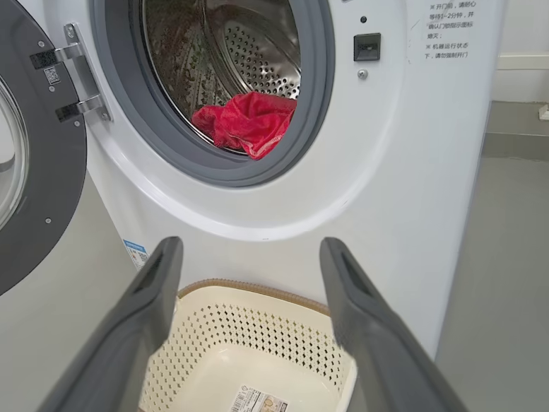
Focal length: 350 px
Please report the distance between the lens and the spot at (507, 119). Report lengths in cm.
109.8 centimetres.

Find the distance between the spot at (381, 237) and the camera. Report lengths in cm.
38.9 centimetres.

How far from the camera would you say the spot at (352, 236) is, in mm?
407 millimetres.

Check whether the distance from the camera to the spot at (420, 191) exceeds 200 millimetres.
Yes.

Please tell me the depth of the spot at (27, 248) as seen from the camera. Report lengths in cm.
45.9 centimetres.

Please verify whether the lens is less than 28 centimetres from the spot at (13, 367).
No.

